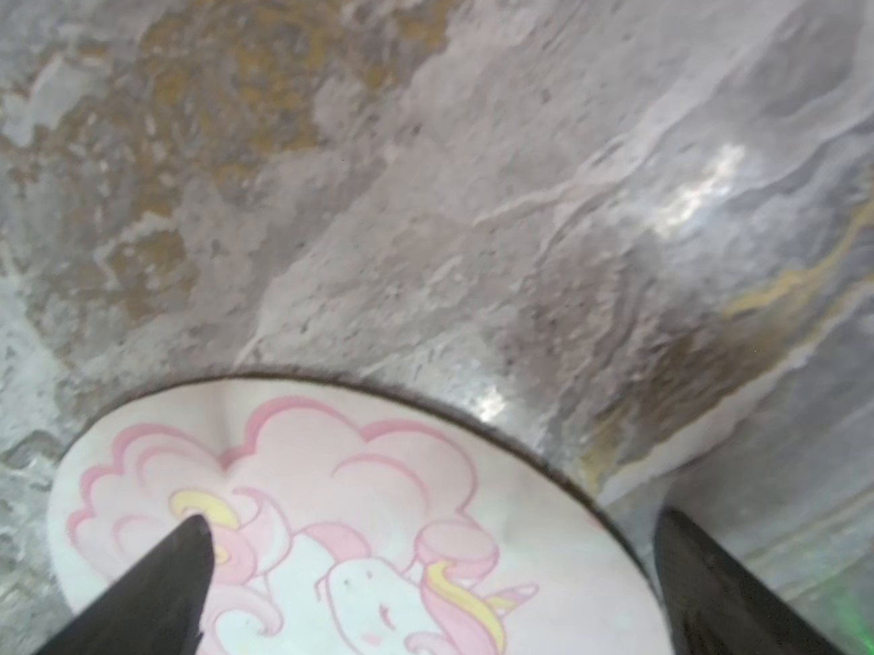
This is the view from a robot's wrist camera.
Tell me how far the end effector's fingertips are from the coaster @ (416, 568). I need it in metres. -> Around 0.022 m
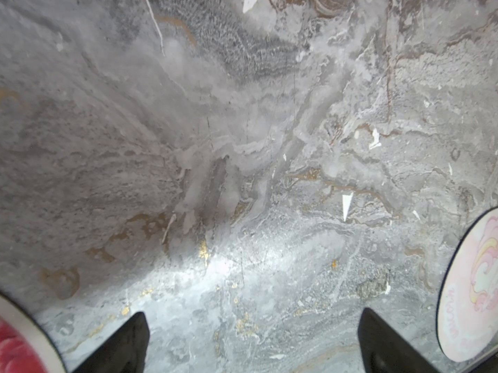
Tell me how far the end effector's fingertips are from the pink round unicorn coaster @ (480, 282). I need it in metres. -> Around 0.311 m
